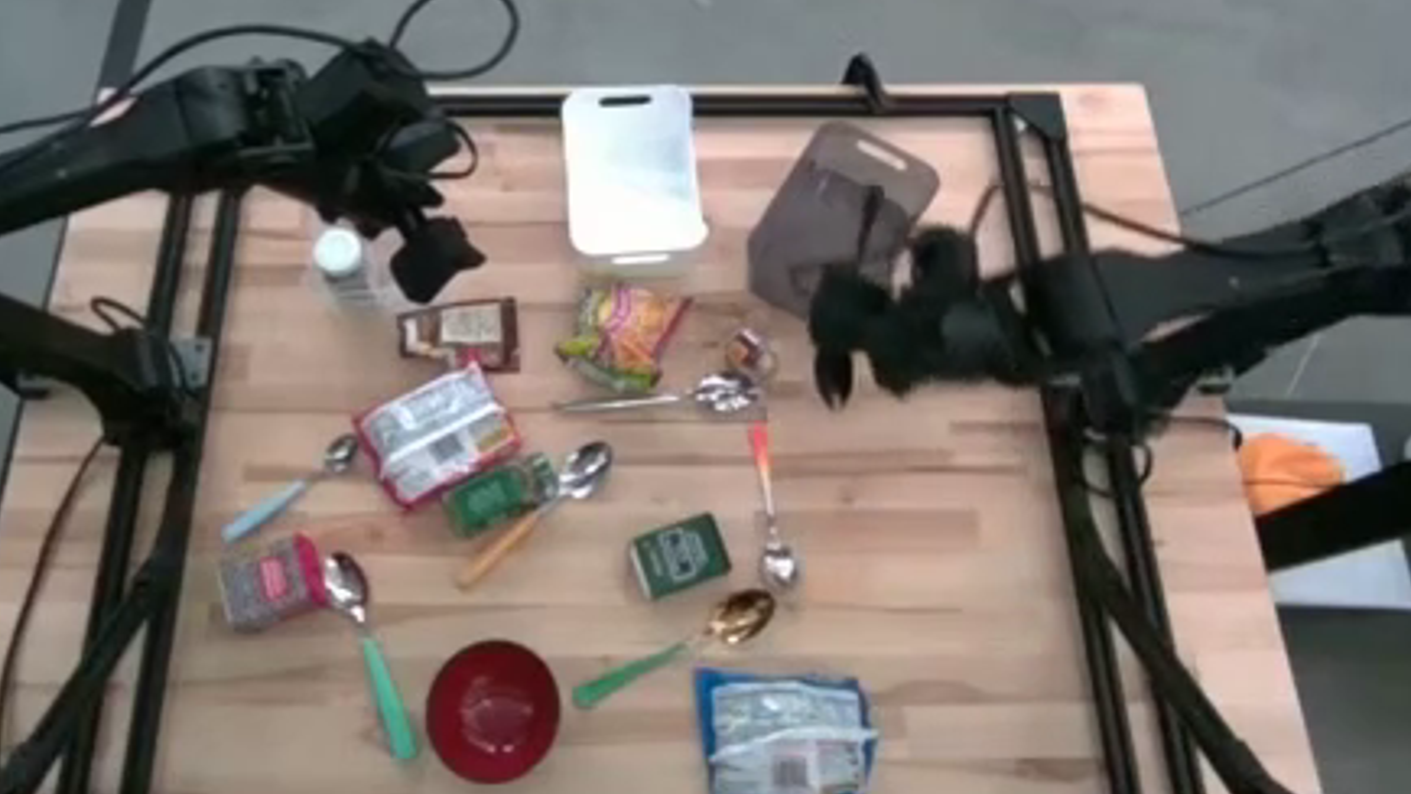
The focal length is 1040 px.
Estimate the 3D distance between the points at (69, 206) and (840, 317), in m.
0.547
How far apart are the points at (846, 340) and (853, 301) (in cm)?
3.1
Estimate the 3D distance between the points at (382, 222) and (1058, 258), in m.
0.485
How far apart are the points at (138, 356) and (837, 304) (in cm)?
59.2
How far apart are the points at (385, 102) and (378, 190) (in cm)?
10.2
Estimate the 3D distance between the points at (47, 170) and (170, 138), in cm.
8.0
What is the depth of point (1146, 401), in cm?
87.2
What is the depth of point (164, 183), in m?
0.670
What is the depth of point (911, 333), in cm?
70.6
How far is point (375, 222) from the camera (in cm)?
79.4
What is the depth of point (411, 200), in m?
0.804
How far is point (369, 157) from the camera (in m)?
0.759
